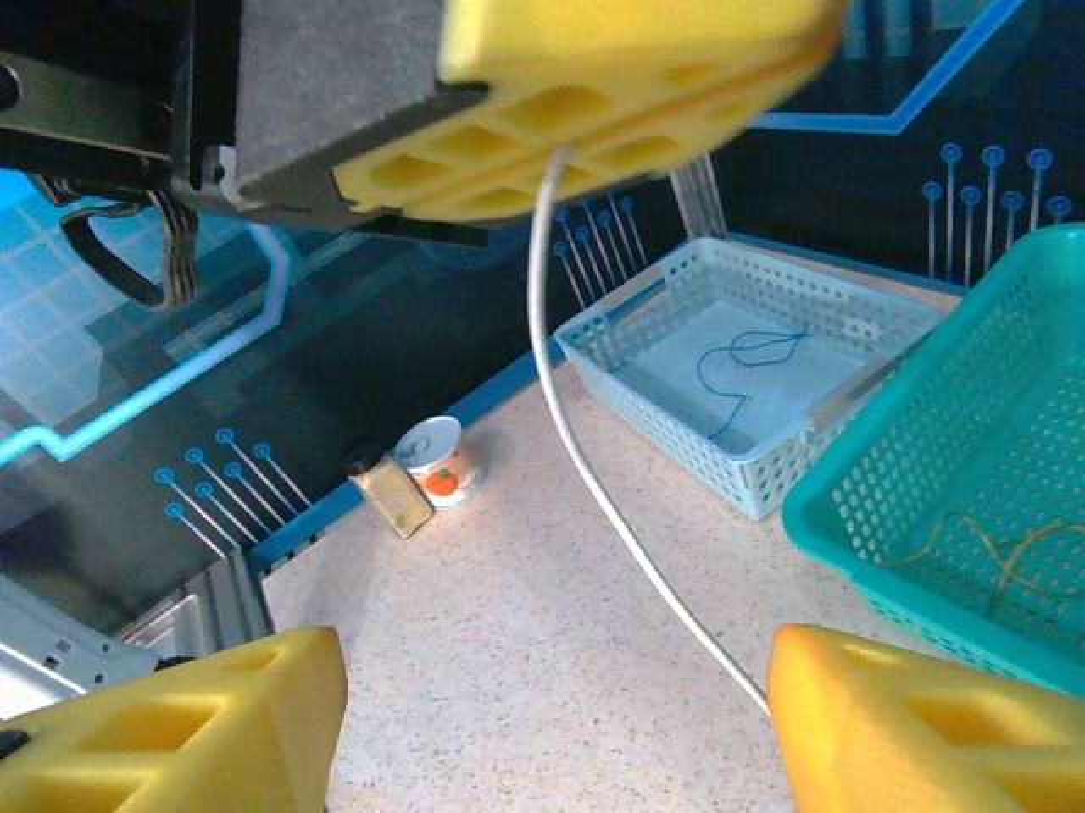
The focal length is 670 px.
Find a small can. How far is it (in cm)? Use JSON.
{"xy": [434, 456], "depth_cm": 65.0}
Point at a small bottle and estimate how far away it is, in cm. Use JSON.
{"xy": [375, 473], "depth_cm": 61.9}
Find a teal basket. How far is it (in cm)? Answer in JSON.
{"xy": [962, 461], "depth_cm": 47.4}
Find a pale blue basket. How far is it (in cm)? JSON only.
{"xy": [634, 348], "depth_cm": 73.7}
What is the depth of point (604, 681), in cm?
47.2
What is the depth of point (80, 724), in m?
0.066
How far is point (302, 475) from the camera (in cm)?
77.5
